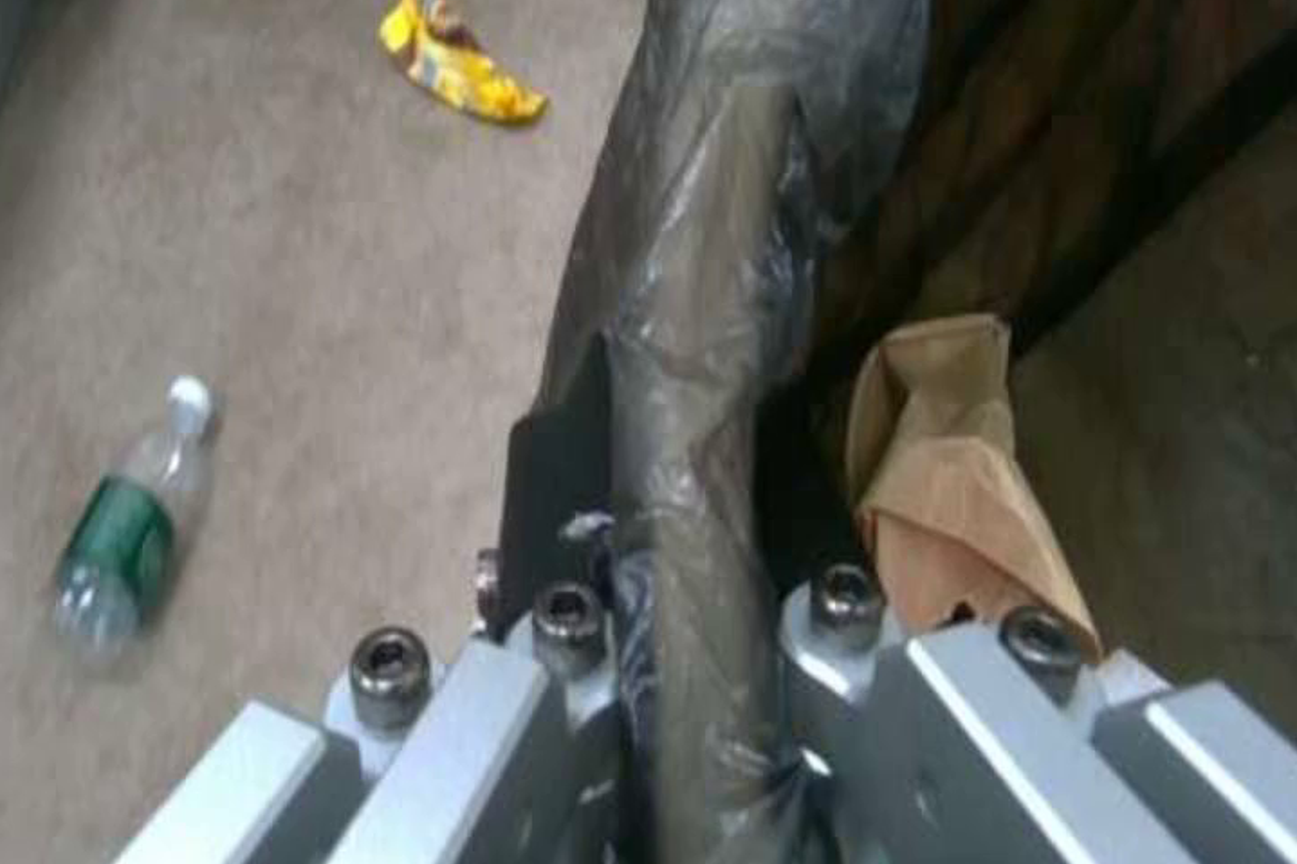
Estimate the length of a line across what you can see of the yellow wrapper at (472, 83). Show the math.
Actual size ≈ 16.9 cm
Endpoints: (396, 4), (515, 127)
Size in pixels = √((515 − 396)² + (127 − 4)²) = 171 px
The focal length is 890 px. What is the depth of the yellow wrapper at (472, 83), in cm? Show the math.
Depth = focal length × actual size / size in pixels = 890 × 16.9 / 171 = 88.0 cm
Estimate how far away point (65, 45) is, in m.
0.965
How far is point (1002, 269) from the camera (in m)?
0.240
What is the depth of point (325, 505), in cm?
63.2
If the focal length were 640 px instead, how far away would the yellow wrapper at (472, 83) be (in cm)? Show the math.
Depth = focal length × actual size / size in pixels = 640 × 16.9 / 171 = 63.3 cm
